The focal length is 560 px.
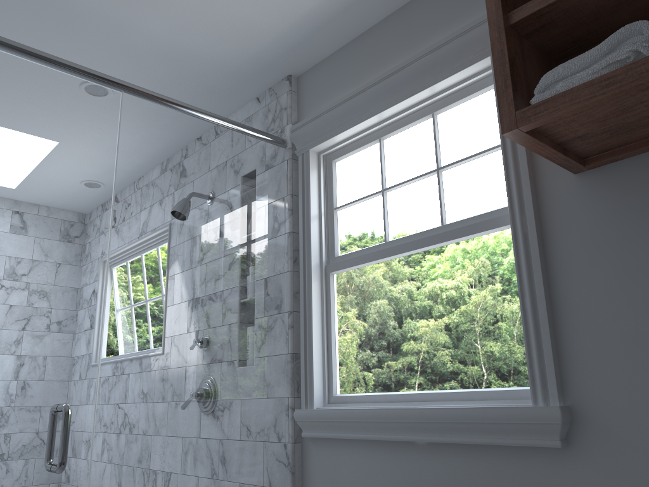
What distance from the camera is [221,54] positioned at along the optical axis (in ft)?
7.63

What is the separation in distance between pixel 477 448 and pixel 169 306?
445 cm

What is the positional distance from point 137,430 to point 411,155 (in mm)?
3297

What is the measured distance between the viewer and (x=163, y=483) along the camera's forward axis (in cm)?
451

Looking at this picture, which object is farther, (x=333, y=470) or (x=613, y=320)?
(x=333, y=470)

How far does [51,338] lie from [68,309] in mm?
390

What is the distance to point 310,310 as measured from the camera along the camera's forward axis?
7.01ft

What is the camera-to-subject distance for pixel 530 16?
1.26 metres

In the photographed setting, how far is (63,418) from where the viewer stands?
1539 millimetres

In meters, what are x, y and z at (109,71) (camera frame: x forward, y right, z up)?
(2.43, -0.93, 0.74)

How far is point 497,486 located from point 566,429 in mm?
259

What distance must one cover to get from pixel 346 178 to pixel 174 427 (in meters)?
2.57

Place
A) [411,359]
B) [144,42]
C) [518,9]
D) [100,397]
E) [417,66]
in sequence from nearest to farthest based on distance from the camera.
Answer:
[518,9] → [417,66] → [144,42] → [100,397] → [411,359]

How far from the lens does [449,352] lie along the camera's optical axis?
535 inches

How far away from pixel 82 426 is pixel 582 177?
5.12m

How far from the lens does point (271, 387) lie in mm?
5024

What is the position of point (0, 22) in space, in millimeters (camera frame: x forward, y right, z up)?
(2103, -1213, 826)

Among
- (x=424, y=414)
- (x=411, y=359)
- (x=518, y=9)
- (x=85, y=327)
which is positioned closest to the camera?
(x=518, y=9)

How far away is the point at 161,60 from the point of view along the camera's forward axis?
2.36m

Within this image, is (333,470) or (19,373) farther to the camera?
(19,373)

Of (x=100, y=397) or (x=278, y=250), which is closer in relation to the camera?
(x=100, y=397)

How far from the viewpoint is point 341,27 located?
2.18 metres

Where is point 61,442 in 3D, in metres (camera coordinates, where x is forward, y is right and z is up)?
(1.52, -0.71, -0.54)
